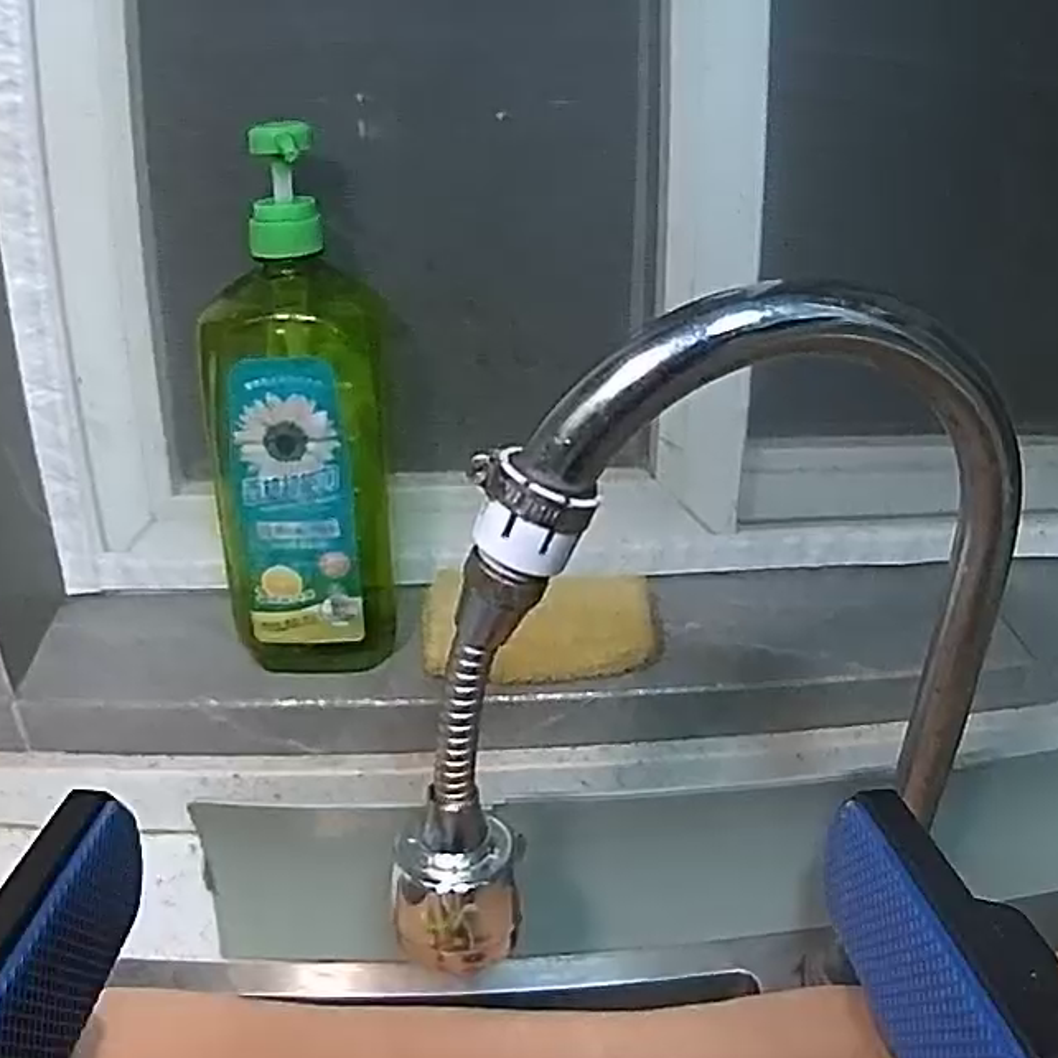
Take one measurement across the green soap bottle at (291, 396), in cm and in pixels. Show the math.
Real span: about 8.7 cm
Edge pixels: (202, 401), (382, 392)
Apparent span = sqrt((382 - 202)^2 + (401 - 392)^2) = 180 px
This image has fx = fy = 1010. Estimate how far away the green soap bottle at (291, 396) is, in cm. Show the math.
Depth = focal length * real span / apparent span = 1010 * 8.7 / 180 = 48.8 cm
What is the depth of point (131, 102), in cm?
49.4
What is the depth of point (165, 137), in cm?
50.7
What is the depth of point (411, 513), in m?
0.610
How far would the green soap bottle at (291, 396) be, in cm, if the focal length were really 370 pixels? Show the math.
Depth = focal length * real span / apparent span = 370 * 8.7 / 180 = 17.9 cm
